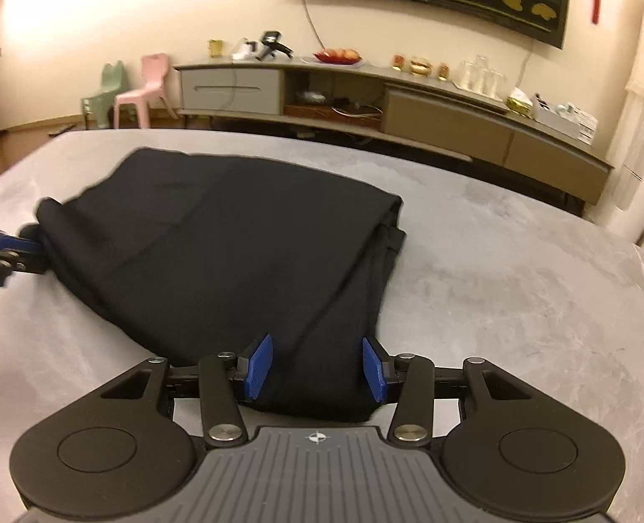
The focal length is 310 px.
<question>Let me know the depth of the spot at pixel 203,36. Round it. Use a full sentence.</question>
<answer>The spot at pixel 203,36 appears at a camera distance of 5 ft.</answer>
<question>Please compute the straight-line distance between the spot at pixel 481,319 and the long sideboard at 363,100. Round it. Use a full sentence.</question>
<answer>A string stretched from the spot at pixel 481,319 to the long sideboard at 363,100 would measure 5 ft.</answer>
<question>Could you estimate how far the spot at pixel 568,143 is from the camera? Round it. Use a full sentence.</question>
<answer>The spot at pixel 568,143 is at a depth of 3 ft.</answer>
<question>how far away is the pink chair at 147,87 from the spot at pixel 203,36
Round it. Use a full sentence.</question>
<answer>The spot at pixel 203,36 and the pink chair at 147,87 are 2 ft apart.</answer>
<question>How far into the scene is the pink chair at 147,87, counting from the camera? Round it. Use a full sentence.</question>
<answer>The camera is separated from the pink chair at 147,87 by 5 ft.</answer>
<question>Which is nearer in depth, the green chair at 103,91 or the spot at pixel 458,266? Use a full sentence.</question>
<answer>Looking at the green chair at 103,91 and the spot at pixel 458,266, the camera sits closer to the spot at pixel 458,266.</answer>
